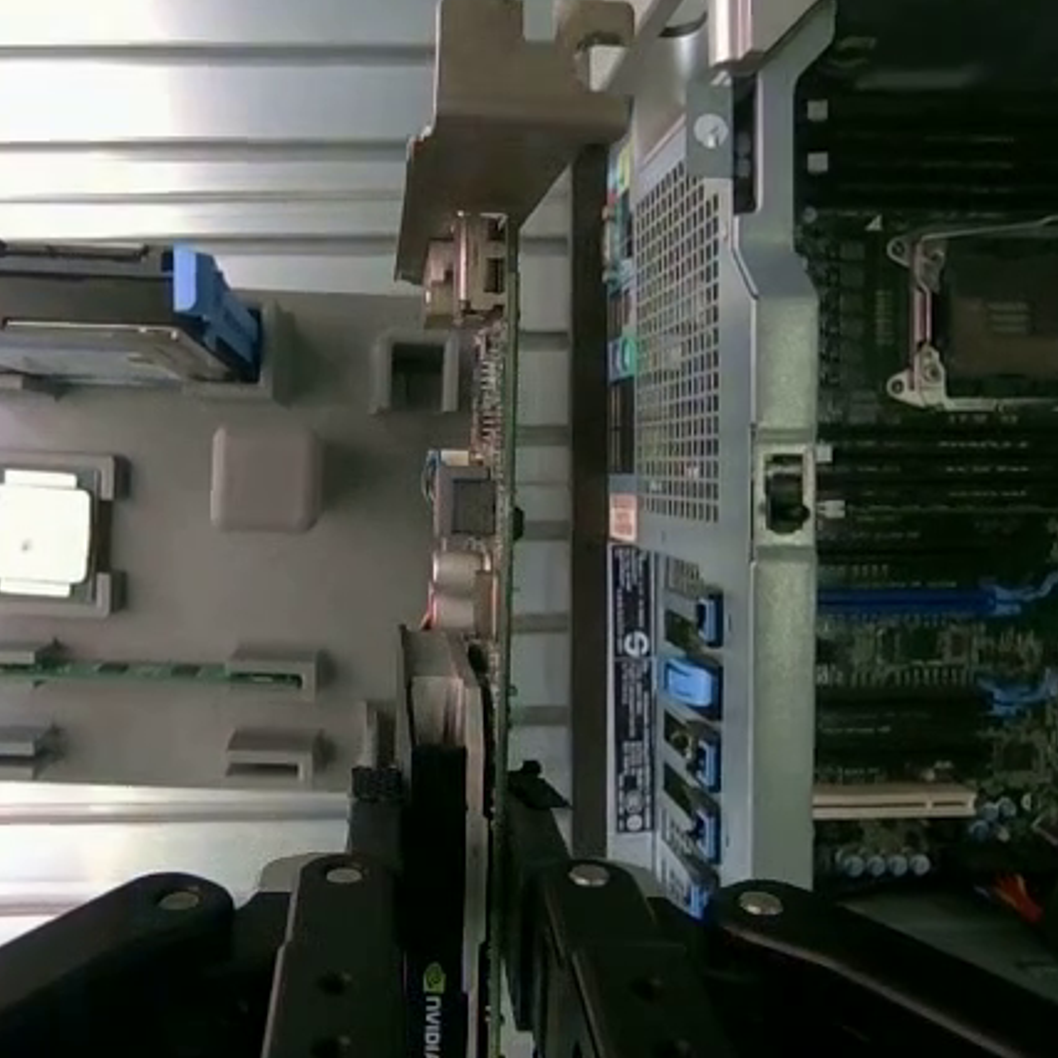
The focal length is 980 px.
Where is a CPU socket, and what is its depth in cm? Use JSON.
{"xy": [1009, 323], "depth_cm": 39.5}
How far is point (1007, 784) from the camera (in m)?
0.404
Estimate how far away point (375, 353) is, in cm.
40.6
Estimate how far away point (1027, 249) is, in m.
0.394
